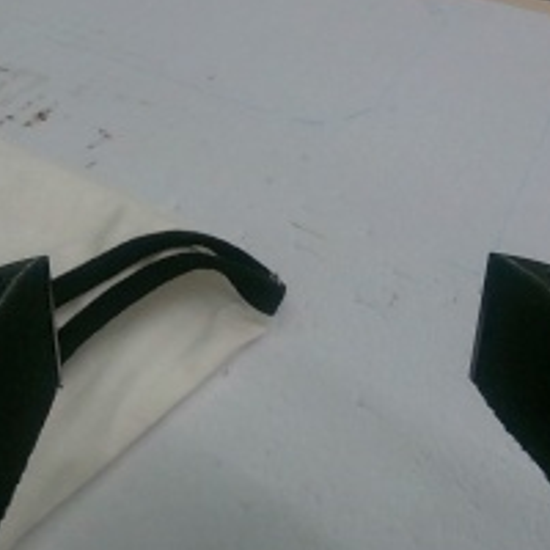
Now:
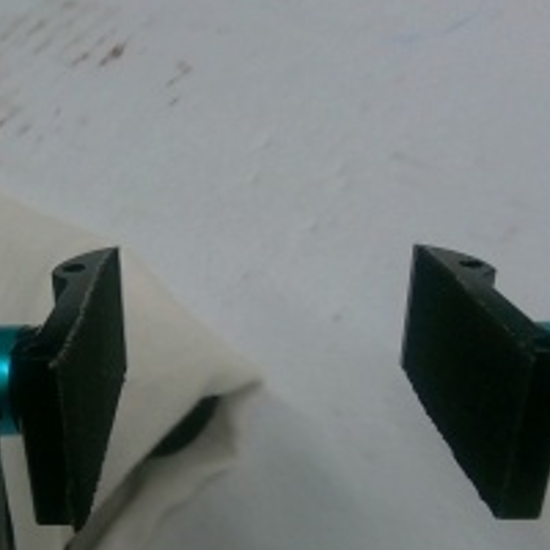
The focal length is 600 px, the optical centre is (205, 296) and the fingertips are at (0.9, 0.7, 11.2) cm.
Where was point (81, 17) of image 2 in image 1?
[11, 82]
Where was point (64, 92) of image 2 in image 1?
out of view
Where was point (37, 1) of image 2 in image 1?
out of view
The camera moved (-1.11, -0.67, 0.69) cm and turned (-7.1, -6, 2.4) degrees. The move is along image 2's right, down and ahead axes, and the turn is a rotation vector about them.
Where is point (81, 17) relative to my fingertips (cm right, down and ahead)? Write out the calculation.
In image 1: (11, 82)
Lens distortion: small
Corrected for the turn = (11, 82) rotated by (7.1, 6, -2.4) degrees = (60, 9)
Shift in x = 60 - 81 = -21 px
Pixels from centre = 60 - 205 = -145 px
Depth = (focal length × move right - pixels from centre × move ahead) / shift = (600 × (-1.11) - (-145) × 0.69) / (-21) = (-666 - (-100.05)) / (-21) = -565.95 / (-21) = 27.0 cm
Right of the camera = (x - centre x) × depth / focal length = (81 - 205) × 27.0 / 600 = -5.6 cm
Down from the camera = (y - centre y) × depth / focal length = (17 - 296) × 27.0 / 600 = -12.6 cm
From the fingertips = (right, down, depth) - fingertips = (-5.6, -12.6, 27.0) - (0.9, 0.7, 11.2) = (-6.5, -13.3, 15.8) cm
Is that point where the fingertips would close? no
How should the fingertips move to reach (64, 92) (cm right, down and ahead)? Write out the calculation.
In image 1: out of view, so can't triangulate
Depth ≈ 23.4 cm
Right of the camera = (x - centre x) × depth / focal length = (64 - 205) × 23.4 / 600 = -5.5 cm
Down from the camera = (y - centre y) × depth / focal length = (92 - 296) × 23.4 / 600 = -8.0 cm
From the fingertips = (right, down, depth) - fingertips = (-5.5, -8.0, 23.4) - (0.9, 0.7, 11.2) = (-6.4, -8.7, 12.2) cm
Is that point where the fingertips would close? no
